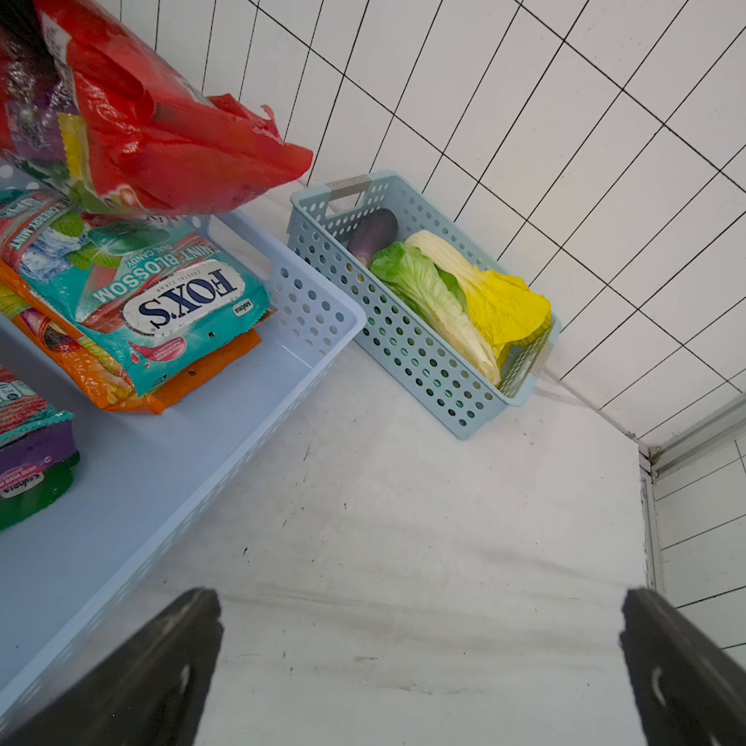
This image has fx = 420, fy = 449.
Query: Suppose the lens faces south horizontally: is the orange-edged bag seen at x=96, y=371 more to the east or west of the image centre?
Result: East.
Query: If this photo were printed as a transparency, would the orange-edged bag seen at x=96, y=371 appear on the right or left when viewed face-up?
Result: Left.
